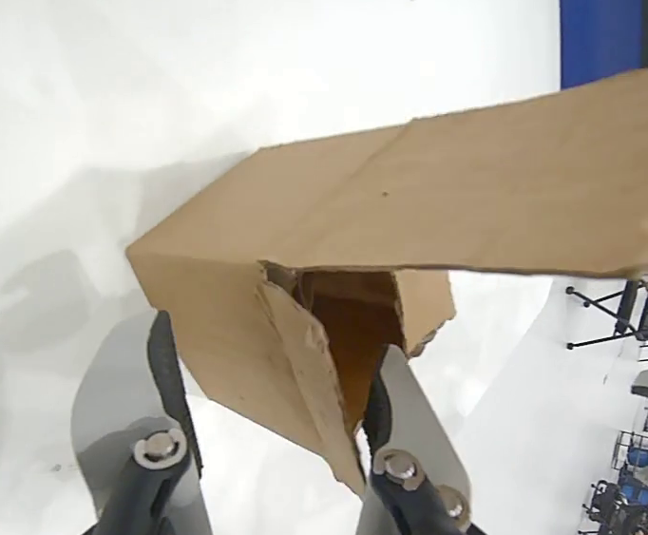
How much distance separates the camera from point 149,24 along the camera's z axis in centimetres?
17.6

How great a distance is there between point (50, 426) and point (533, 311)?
557 mm

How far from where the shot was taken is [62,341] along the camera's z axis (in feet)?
0.493

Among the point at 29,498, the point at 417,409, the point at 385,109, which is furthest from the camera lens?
the point at 385,109

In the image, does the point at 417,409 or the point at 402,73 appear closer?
the point at 417,409

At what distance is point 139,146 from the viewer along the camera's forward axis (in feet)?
0.568

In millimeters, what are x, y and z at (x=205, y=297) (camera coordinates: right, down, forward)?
(-38, 9, 144)

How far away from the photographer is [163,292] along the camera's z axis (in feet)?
0.536

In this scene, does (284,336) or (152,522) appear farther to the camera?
(284,336)

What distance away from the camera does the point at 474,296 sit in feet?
1.415

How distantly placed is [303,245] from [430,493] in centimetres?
6.5

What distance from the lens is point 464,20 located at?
36.7 cm

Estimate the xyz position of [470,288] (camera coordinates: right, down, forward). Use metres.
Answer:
(0.131, 0.019, 0.423)

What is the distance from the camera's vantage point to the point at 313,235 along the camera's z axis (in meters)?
0.121

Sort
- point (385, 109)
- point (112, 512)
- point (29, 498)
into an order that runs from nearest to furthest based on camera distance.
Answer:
point (112, 512) < point (29, 498) < point (385, 109)

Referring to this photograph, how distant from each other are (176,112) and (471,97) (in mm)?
271

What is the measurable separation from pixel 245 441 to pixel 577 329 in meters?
4.358

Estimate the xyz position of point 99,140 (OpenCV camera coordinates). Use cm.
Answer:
(-7.8, -4.4, 16.1)

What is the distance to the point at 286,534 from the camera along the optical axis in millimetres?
250

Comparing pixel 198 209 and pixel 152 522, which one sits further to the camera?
pixel 198 209

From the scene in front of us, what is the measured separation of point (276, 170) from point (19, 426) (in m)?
0.130

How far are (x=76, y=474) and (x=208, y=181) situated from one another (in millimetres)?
130

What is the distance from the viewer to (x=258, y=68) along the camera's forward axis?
218 millimetres
